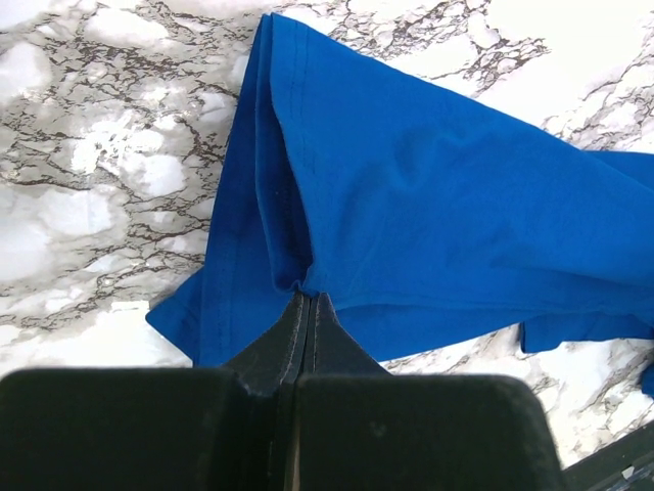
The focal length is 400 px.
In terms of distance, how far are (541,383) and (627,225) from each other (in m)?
0.150

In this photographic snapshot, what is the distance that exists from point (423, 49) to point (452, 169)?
0.072 metres

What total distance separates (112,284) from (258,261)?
0.077m

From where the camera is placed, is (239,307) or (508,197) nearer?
(239,307)

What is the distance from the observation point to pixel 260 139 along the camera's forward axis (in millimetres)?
205

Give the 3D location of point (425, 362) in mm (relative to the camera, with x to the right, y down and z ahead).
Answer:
(71, 83, 294)

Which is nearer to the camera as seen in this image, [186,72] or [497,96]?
[186,72]

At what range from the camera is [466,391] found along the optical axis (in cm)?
3.2

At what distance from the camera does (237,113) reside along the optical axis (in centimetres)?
20.5

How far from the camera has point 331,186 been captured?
218mm

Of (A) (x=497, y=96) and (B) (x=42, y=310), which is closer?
(B) (x=42, y=310)

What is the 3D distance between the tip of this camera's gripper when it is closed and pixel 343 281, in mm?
80

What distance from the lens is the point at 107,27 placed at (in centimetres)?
18.3

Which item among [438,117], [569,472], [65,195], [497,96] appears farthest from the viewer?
[569,472]

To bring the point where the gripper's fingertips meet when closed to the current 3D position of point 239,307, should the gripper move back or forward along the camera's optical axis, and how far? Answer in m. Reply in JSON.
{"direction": "forward", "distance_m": 0.076}

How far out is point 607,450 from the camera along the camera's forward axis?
1.314ft

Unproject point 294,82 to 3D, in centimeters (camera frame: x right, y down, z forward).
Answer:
(-1.8, -8.7, 20.7)

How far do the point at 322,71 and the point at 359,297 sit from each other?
127 millimetres

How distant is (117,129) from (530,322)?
0.999ft

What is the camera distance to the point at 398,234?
0.239 meters

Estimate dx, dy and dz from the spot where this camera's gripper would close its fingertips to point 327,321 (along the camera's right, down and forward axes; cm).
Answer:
(0.6, 0.1, -3.8)

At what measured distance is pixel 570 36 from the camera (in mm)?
264

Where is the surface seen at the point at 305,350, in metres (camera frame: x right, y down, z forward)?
(-0.006, 0.023, 0.091)

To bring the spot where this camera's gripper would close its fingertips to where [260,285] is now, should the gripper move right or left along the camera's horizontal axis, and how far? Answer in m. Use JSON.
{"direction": "left", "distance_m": 0.033}

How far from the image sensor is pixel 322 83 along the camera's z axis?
0.697 ft

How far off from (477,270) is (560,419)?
0.681ft

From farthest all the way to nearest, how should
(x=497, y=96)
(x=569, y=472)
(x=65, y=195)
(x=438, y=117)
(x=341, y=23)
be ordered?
(x=569, y=472) → (x=497, y=96) → (x=438, y=117) → (x=341, y=23) → (x=65, y=195)
